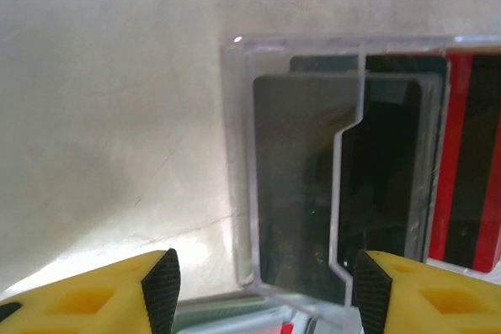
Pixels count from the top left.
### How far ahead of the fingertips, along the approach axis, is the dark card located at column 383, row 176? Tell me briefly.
Around 2.0 cm forward.

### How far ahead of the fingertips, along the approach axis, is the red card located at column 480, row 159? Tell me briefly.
Around 3.6 cm forward.

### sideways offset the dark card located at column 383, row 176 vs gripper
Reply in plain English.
Roughly 3.6 cm to the right for the dark card located at column 383, row 176.

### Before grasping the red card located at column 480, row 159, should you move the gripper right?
yes

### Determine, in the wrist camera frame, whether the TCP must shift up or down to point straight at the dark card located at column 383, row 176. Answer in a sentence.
I'd say up.

